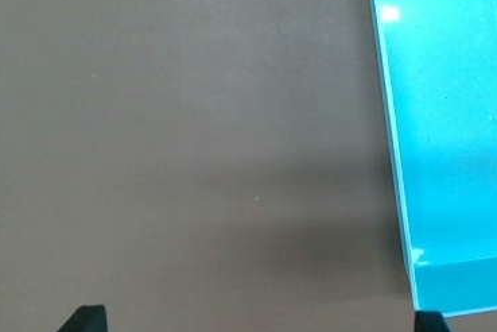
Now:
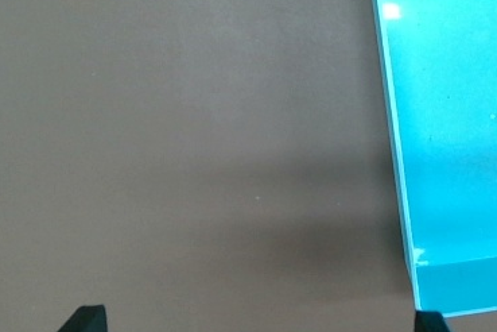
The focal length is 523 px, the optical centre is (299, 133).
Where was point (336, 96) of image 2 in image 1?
[334, 98]
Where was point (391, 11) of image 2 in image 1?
[389, 13]
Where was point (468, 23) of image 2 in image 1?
[465, 25]
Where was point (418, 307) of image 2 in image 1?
[417, 307]
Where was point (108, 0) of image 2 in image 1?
[108, 3]
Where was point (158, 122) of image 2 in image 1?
[158, 124]
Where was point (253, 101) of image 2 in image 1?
[253, 103]
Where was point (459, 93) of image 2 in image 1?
[457, 95]
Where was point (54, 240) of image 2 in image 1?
[55, 242]
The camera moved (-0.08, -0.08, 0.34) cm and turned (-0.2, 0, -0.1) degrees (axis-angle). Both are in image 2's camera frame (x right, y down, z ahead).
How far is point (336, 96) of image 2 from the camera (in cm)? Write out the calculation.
Match in image 1: (334, 98)
Lens distortion: small
Corrected for the turn = (334, 98) rotated by (0.2, 0, 0.1) degrees = (334, 96)
Disparity in x = 334 - 336 = -2 px, too small to triangulate
Depth ~ 54.7 cm
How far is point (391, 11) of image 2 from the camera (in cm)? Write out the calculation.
Match in image 1: (389, 13)
Lens distortion: small
Corrected for the turn = (389, 13) rotated by (0.2, 0, 0.1) degrees = (389, 11)
Disparity in x = 389 - 391 = -2 px, too small to triangulate
Depth ~ 53.7 cm
